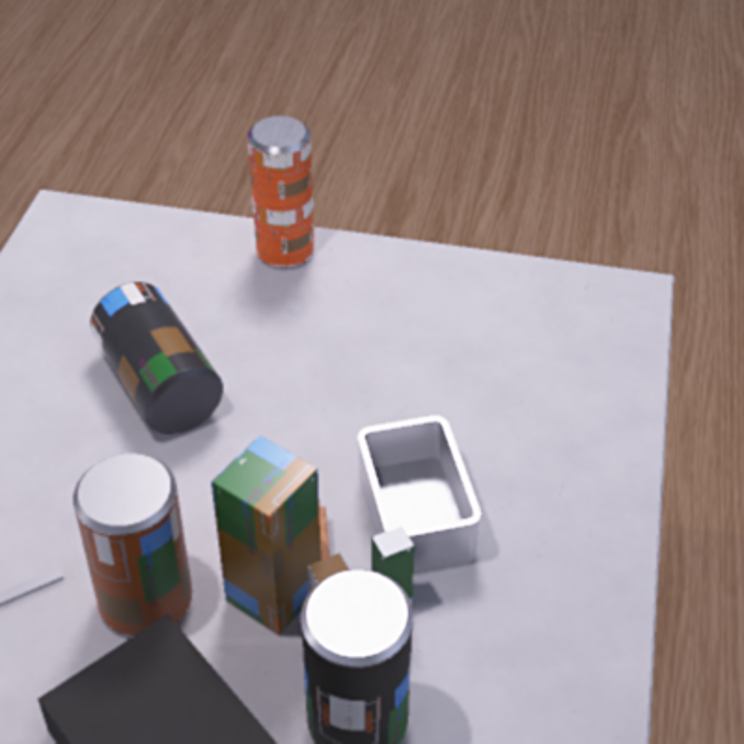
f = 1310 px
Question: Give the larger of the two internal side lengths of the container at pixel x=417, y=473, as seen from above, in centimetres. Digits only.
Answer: 9.6

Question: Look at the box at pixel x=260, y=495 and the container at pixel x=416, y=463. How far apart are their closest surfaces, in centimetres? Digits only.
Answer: 4.7

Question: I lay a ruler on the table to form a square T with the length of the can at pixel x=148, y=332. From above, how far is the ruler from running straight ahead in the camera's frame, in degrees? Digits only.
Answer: 60

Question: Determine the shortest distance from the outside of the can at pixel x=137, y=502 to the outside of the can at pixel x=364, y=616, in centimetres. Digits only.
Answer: 11.0

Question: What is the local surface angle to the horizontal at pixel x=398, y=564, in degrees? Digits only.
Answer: 89

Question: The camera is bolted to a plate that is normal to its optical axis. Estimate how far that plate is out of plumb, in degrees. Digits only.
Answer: 46

